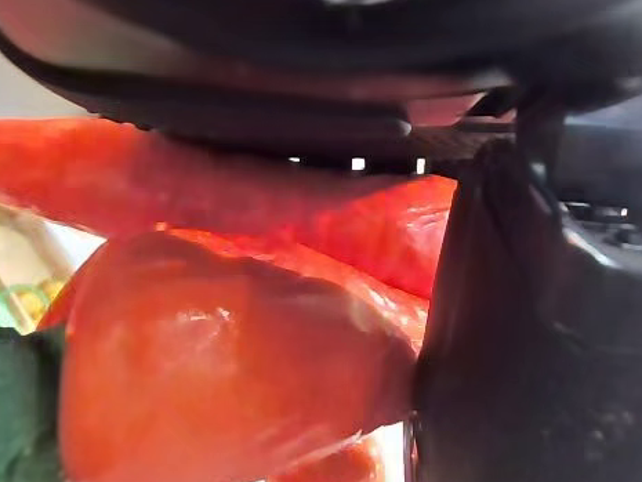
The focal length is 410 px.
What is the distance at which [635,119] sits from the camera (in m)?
0.046

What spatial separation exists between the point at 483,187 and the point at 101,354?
6.1 centimetres

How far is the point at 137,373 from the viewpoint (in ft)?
0.214

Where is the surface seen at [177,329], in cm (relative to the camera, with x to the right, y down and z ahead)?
(-2.2, 1.4, 6.6)

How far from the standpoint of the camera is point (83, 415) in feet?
0.216

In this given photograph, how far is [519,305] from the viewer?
0.048 m

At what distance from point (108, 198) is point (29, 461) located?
5.1 centimetres

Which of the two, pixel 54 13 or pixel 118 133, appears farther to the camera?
pixel 118 133

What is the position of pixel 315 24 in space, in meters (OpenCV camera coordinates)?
(-0.001, -0.024, 0.046)

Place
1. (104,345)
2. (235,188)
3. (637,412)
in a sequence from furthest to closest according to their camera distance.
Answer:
(235,188)
(104,345)
(637,412)

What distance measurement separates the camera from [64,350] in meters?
0.069

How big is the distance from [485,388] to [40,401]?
0.218 feet

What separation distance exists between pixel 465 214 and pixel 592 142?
0.018 metres

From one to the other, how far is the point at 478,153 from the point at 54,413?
0.076 meters

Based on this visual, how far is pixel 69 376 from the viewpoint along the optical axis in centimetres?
6.7

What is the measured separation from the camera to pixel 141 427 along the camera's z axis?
2.59 inches

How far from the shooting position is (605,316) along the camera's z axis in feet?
0.136

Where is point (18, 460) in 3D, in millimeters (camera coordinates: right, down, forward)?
(-45, 32, 65)

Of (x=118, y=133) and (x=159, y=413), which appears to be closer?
(x=159, y=413)

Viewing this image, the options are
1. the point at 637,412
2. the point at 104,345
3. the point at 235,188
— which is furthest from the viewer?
the point at 235,188

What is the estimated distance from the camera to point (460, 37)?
0.044m

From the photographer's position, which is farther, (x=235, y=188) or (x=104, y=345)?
(x=235, y=188)

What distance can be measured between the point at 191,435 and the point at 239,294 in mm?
23
